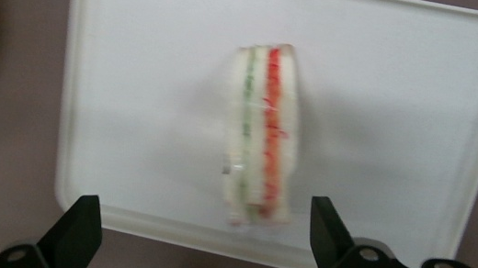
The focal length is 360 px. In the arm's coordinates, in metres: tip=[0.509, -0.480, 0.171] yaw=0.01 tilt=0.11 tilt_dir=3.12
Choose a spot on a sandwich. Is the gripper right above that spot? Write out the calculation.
Sandwich: at (262, 133)
Going straight down, the gripper lands at: (232, 136)
Offset right in the image ≈ 0.022 m
Offset up in the image ≈ 0.003 m
Image right, in the arm's axes = (cos(yaw), sin(yaw)) = (cos(0.01), sin(0.01)) = (1.000, 0.010)
Image up, in the arm's axes = (-sin(yaw), cos(yaw)) = (-0.010, 1.000)
Move = offset right × image right + offset up × image up = 0.022 × (1.000, 0.010) + 0.003 × (-0.010, 1.000) = (0.022, 0.003) m
Goal = tip + move = (0.509, -0.480) + (0.022, 0.003) = (0.531, -0.477) m
Length of the move = √(0.022² + 0.003²) = 0.022 m
Lined up (within 0.02 m)? 0.022 ≥ 0.02, so no
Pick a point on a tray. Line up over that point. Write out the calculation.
Tray: at (142, 27)
Going straight down, the gripper lands at: (232, 136)
Offset right in the image ≈ -0.088 m
Offset up in the image ≈ 0.080 m
Image right, in the arm's axes = (cos(yaw), sin(yaw)) = (cos(0.01), sin(0.01)) = (1.000, 0.010)
Image up, in the arm's axes = (-sin(yaw), cos(yaw)) = (-0.010, 1.000)
Move = offset right × image right + offset up × image up = -0.088 × (1.000, 0.010) + 0.080 × (-0.010, 1.000) = (-0.089, 0.079) m
Goal = tip + move = (0.509, -0.480) + (-0.089, 0.079) = (0.420, -0.401) m
Length of the move = √((-0.089)² + 0.079²) = 0.119 m
Lined up before moving (within 0.02 m)? 0.119 ≥ 0.02, so no
